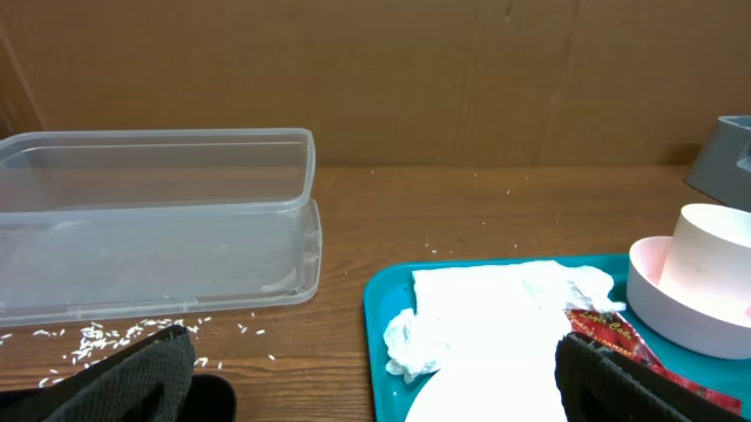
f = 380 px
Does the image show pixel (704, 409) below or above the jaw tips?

Below.

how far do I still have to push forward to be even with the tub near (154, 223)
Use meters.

0.179 m.

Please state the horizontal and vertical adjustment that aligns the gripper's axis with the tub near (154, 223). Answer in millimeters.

Left: 166 mm, then down: 60 mm.

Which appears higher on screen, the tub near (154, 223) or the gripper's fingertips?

The tub near (154, 223).

